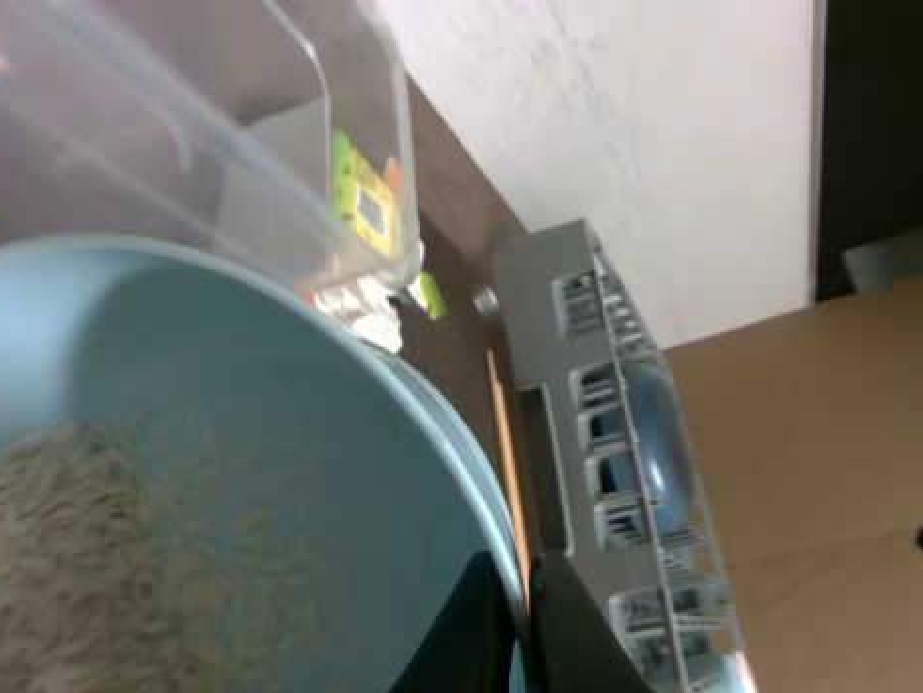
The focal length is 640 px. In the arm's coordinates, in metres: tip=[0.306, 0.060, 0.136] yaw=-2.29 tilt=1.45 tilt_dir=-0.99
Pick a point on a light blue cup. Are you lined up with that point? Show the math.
Light blue cup: at (123, 332)
Spot straight below the gripper: (28, 679)
Offset right in the image ≈ -0.036 m (measured parallel to the ground, though from here the point appears right of the landing spot)
Offset up in the image ≈ 0.050 m
Image right, in the arm's axes = (cos(yaw), sin(yaw)) = (cos(-2.29), sin(-2.29)) = (-0.659, -0.752)
Image up, in the arm's axes = (-sin(yaw), cos(yaw)) = (0.752, -0.659)
Move = offset right × image right + offset up × image up = -0.036 × (-0.659, -0.752) + 0.050 × (0.752, -0.659) = (0.061, -0.006) m
Target = tip + move = (0.306, 0.060) + (0.061, -0.006) = (0.367, 0.054) m
Distance to move = √(0.061² + (-0.006)²) = 0.061 m
Lined up (within 0.02 m)? 0.061 ≥ 0.02, so no
